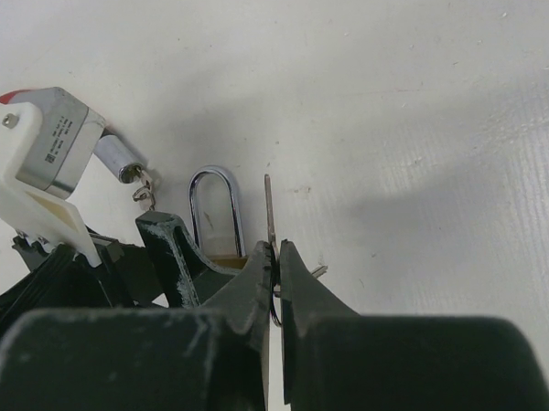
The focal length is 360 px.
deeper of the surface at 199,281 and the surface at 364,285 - The surface at 364,285
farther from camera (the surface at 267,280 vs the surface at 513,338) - The surface at 267,280
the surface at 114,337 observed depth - 3.3 cm
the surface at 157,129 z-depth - 30.1 cm
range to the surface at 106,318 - 3.4 cm
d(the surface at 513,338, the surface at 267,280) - 7.3 cm
